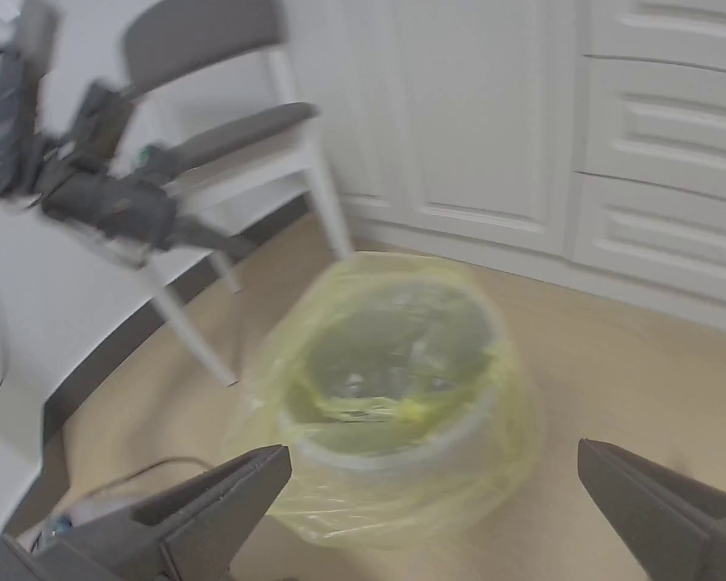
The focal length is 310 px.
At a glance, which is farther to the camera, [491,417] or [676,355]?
[676,355]

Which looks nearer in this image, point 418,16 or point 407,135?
point 418,16

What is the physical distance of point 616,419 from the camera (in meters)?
0.348

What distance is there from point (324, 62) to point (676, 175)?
0.719 meters

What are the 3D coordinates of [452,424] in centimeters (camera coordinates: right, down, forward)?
(6.4, 10.1, 21.5)

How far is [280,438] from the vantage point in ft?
0.862

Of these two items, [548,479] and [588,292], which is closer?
[548,479]

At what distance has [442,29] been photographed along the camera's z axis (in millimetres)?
412

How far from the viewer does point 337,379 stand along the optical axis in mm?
361

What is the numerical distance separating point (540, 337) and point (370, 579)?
1.575 ft

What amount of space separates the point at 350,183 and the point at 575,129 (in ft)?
1.881

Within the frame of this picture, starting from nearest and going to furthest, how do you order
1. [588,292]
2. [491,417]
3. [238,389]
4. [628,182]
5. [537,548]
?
1. [491,417]
2. [537,548]
3. [628,182]
4. [588,292]
5. [238,389]

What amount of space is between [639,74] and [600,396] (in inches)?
18.88

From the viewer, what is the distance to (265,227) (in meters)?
1.137

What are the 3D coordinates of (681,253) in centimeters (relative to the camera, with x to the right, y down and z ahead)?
(50.4, -6.3, 33.9)

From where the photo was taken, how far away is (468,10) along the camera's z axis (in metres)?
0.364

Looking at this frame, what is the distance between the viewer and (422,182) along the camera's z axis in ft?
2.155

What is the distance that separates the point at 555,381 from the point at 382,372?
0.306 meters

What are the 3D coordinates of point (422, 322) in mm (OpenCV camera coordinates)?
(65, 35, 335)

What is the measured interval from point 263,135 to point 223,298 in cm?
69.0

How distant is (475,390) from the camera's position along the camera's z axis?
234 millimetres

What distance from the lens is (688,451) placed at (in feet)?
0.849

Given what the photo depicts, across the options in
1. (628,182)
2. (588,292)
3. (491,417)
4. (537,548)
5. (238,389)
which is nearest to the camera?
(491,417)
